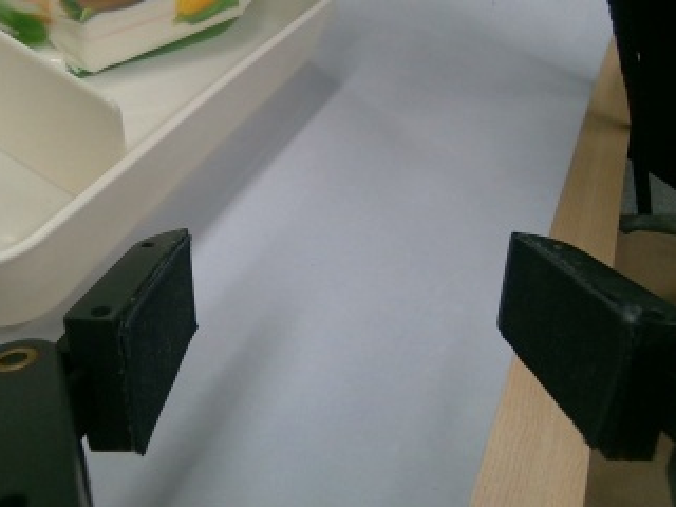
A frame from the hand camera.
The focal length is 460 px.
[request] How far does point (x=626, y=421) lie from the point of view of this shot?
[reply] approx. 3.0 inches
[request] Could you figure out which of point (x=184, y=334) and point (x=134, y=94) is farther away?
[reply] point (x=134, y=94)
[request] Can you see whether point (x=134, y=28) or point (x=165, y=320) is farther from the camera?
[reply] point (x=134, y=28)
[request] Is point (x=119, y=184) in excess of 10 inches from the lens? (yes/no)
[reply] no
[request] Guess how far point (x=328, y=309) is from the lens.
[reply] approx. 7.1 inches
